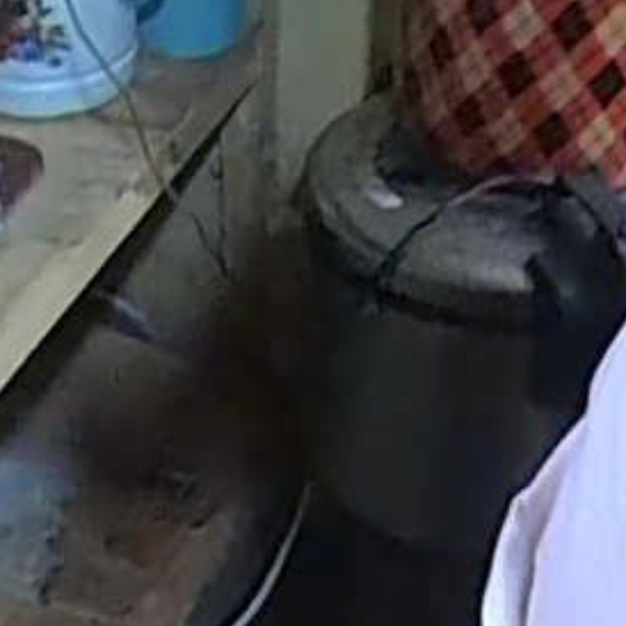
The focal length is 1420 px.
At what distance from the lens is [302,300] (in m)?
1.797

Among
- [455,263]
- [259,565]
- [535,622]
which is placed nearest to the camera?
[535,622]

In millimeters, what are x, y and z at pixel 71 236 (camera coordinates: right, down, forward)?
(-201, -64, 1171)

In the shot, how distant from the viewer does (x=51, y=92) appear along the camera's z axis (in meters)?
1.286

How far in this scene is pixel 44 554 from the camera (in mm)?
1470

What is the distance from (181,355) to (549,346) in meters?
0.712

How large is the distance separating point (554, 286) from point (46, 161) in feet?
1.462

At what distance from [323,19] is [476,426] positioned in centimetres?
66.9

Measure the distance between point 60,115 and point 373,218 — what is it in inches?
12.33

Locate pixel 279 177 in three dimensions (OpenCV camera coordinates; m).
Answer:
(-0.039, -0.161, 1.681)

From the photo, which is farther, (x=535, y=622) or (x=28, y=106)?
(x=28, y=106)

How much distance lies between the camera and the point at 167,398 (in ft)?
5.822

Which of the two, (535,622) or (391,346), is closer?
(535,622)

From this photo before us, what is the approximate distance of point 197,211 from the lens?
1.634 meters

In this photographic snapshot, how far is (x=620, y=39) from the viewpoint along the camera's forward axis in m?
1.140

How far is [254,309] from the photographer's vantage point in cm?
177.8

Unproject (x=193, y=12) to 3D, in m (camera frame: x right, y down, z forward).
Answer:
(-0.119, -0.300, 1.403)

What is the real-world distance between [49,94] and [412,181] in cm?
34.4

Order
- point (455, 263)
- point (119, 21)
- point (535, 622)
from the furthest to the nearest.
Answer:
point (119, 21)
point (455, 263)
point (535, 622)

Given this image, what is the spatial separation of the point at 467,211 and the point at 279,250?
58.2 centimetres

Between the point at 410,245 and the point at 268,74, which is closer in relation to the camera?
the point at 410,245

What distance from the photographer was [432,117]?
4.022 feet

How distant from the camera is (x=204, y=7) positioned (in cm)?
141.8
